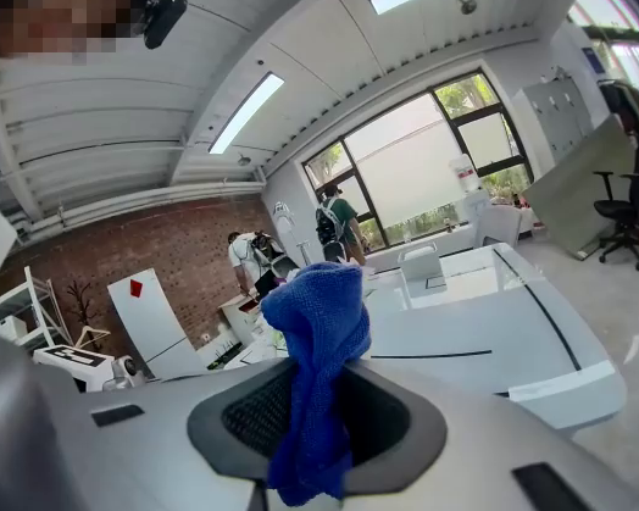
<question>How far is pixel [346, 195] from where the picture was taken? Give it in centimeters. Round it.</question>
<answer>320cm</answer>
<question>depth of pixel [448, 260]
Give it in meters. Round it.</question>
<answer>0.53m</answer>
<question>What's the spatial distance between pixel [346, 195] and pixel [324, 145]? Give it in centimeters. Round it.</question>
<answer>98cm</answer>
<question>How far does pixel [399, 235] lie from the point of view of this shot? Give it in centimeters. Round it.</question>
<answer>292cm</answer>
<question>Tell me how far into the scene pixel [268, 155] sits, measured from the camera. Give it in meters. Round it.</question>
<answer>3.18m</answer>
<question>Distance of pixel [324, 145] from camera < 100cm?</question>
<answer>No</answer>
